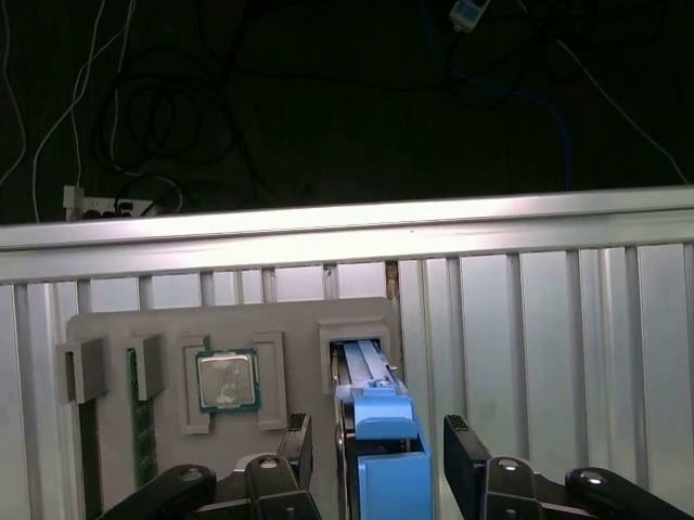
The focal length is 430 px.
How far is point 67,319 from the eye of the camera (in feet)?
0.903

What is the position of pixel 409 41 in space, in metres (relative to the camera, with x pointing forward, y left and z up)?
(1.122, -0.164, 0.591)

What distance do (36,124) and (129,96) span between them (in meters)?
0.253

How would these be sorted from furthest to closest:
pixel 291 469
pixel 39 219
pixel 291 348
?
pixel 39 219
pixel 291 348
pixel 291 469

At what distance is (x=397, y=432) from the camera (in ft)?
0.413

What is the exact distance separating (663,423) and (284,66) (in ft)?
3.616

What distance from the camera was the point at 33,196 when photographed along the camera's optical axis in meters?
1.103

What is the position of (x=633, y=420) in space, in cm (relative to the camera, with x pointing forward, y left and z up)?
(28.6, -19.3, -10.5)

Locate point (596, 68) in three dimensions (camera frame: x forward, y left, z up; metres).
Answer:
(1.140, -0.672, 0.530)

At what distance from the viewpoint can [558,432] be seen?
0.933 feet

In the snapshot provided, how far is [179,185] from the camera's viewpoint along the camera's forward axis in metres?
1.110

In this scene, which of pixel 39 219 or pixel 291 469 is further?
pixel 39 219

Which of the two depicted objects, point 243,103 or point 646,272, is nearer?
point 646,272

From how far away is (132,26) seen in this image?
3.616ft

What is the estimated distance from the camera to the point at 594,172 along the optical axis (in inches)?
45.19

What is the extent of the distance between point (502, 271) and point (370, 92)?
3.141 ft

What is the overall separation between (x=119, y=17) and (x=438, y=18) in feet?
2.733

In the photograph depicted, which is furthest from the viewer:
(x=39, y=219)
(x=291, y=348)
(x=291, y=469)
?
(x=39, y=219)

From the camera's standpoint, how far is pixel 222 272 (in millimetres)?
277

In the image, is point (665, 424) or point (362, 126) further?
point (362, 126)

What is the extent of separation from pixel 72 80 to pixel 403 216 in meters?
1.203

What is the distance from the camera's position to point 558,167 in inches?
45.06

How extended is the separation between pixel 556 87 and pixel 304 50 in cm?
68.0
